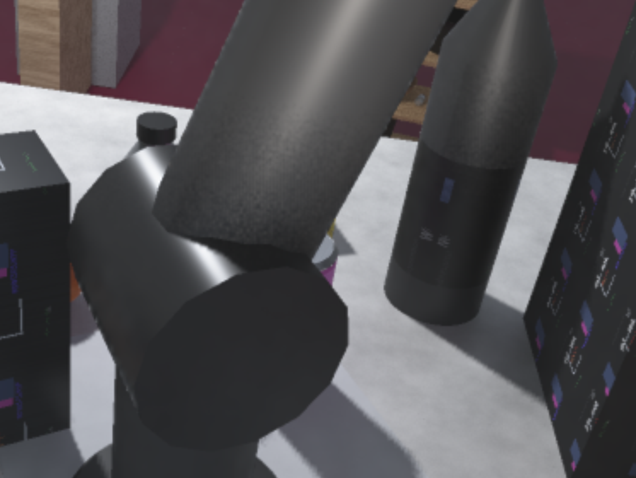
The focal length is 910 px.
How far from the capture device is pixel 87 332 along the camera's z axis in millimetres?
714

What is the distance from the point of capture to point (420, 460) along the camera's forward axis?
0.656m

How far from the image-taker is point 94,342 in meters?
0.705

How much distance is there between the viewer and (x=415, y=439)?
673 millimetres

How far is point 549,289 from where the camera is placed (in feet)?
2.505

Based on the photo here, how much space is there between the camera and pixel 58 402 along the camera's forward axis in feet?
1.982

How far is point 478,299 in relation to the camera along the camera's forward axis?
80.0 cm

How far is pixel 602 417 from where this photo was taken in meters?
0.625

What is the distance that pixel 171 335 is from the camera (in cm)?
38.0
